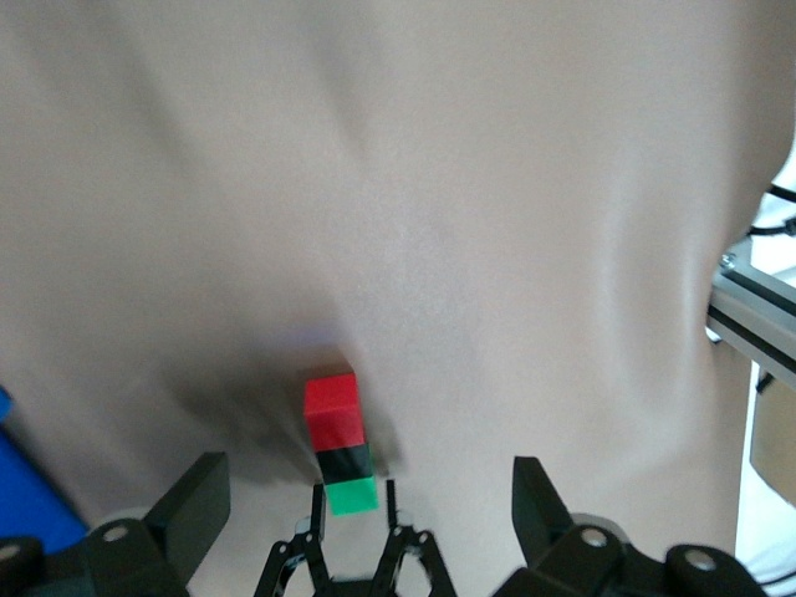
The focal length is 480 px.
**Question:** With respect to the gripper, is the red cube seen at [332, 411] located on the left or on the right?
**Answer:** Left

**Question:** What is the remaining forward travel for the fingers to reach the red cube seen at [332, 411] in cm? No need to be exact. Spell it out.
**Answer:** Twelve centimetres

